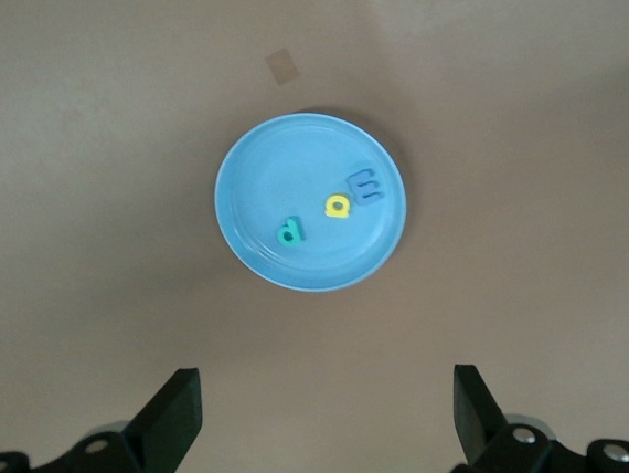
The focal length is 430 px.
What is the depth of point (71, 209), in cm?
47.2
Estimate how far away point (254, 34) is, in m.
0.41
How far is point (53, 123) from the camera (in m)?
0.44
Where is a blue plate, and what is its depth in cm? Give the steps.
Pixel: (312, 207)
Edge pixels: (215, 202), (405, 202)
Apparent span = 405 - 215 = 190 px
Actual span ~ 19.7 cm
Depth = focal length * actual span / apparent span = 430 * 19.7 / 190 = 44.6 cm
